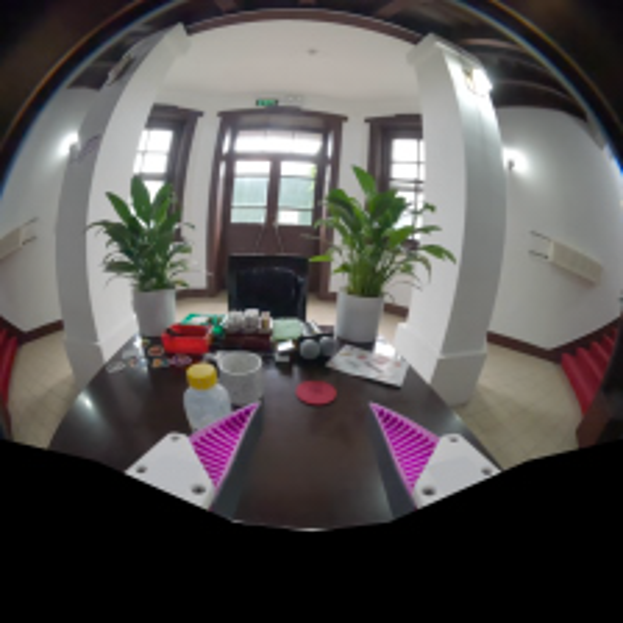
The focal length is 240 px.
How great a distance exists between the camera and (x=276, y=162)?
10.488 ft

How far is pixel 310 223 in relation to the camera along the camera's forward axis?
3594mm

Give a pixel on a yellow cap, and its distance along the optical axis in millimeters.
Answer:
[201, 374], 276 millimeters

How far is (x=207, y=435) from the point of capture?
101 mm

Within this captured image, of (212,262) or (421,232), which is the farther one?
(212,262)

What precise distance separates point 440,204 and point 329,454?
142.8cm

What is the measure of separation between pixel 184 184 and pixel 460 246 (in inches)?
136.73

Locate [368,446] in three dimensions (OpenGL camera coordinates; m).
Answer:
(0.099, -0.238, -0.372)

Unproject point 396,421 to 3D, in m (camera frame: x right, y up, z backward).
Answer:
(0.046, -0.061, -0.119)

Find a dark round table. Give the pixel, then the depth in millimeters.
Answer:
(307, 460), 339 millimeters

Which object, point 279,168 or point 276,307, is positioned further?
point 279,168

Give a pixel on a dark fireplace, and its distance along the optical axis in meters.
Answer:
(271, 285), 1.155 meters

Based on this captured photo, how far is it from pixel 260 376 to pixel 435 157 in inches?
62.15

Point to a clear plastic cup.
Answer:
[243,371]

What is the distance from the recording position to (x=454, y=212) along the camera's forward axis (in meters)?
1.10

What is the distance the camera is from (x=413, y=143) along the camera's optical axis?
2716mm

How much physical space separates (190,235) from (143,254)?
3.03m

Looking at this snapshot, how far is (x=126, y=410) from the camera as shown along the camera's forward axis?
1.175 feet

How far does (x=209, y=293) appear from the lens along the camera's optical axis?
3.46 m

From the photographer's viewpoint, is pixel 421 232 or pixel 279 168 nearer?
pixel 421 232

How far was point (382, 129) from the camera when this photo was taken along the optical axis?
9.198 ft
